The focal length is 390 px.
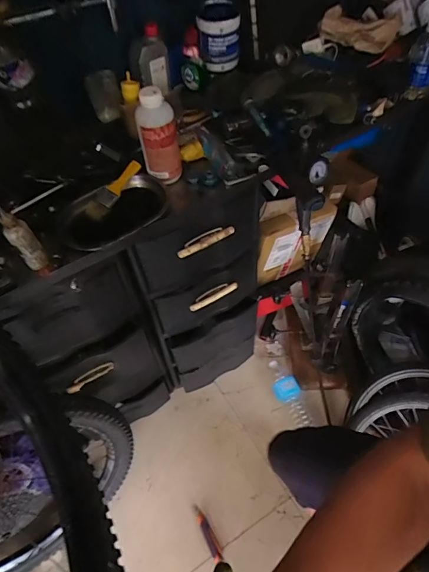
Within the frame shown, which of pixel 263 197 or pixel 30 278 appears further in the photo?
pixel 263 197

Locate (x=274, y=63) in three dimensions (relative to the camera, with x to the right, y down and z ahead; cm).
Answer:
(15.6, -57.3, 101.4)

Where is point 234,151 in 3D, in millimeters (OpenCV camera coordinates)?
(44, -289, 846)

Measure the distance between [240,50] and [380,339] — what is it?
1.053 m

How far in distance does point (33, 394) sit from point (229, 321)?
672 millimetres

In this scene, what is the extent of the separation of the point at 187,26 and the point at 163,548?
1.392 metres

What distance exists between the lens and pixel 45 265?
708 millimetres

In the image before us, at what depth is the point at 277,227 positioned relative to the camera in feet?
3.730

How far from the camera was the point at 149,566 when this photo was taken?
1125mm

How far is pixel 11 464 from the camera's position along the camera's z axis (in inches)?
38.52

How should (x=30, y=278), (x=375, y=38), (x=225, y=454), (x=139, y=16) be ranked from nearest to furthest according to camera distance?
(x=30, y=278)
(x=139, y=16)
(x=375, y=38)
(x=225, y=454)

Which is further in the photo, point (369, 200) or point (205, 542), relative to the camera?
point (369, 200)

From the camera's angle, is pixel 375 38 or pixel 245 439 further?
pixel 245 439

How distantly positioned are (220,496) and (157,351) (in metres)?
0.523

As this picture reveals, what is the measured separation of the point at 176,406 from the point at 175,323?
458mm

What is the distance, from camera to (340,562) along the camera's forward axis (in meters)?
0.327

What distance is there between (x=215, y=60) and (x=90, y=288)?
0.625 metres

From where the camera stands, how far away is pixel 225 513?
4.002 feet

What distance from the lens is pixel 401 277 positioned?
116.2 cm

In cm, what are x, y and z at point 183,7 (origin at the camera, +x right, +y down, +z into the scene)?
(-6.8, -61.2, 86.5)

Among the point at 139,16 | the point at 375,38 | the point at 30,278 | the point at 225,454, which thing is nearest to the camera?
the point at 30,278

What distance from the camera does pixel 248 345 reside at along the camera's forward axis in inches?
55.24

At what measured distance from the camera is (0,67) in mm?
725
